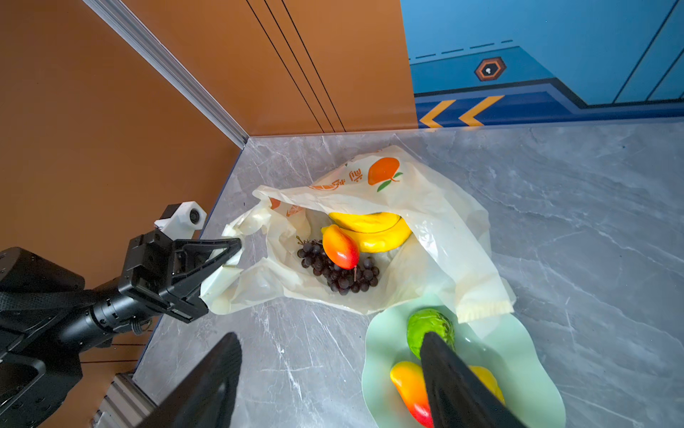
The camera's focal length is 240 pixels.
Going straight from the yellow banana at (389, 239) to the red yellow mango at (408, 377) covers 7.8 inches.
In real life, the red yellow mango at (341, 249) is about 3.1 inches long.
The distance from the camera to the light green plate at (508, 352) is 12.4 inches.
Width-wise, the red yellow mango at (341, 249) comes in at 2.0 inches.
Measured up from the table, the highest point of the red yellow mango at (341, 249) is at 3.7 inches.
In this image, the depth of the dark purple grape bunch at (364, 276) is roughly 17.3 inches.
